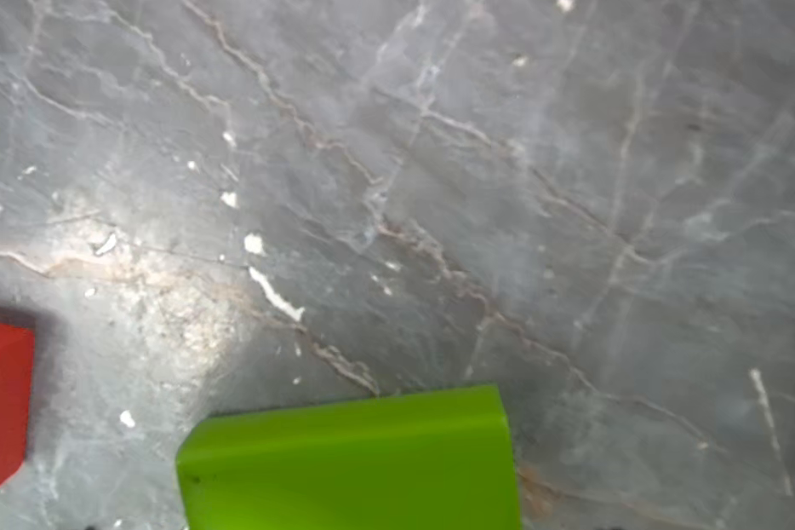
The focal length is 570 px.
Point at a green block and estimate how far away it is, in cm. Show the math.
Location: (364, 497)
Opposite edges: (188, 520), (515, 483)
Size in pixels = sqrt((515 - 188)^2 + (520 - 483)^2) = 329 px
Real size ≈ 5.8 cm
Depth = focal length * real size / size in pixels = 570 * 5.8 / 329 = 10.0 cm
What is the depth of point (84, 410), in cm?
12.1
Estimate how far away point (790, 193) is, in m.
0.099
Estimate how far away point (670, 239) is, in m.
0.102
